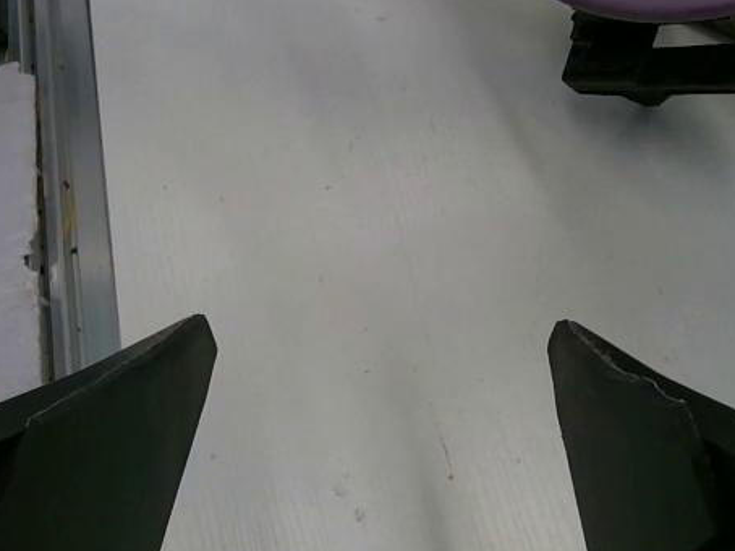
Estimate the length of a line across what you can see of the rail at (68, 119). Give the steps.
True size: about 4.2 cm
Edge pixels: (39, 122), (99, 117)
Apparent size = sqrt((99 - 39)^2 + (122 - 117)^2) = 60 px
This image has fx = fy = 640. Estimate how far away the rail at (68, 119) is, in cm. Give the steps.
Distance from the camera = focal length * true size / apparent size = 640 * 4.2 / 60 = 44.8 cm
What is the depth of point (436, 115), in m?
0.412
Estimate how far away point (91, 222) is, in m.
0.394
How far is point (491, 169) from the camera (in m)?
0.393
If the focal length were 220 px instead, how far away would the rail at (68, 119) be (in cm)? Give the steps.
Distance from the camera = focal length * true size / apparent size = 220 * 4.2 / 60 = 15.4 cm
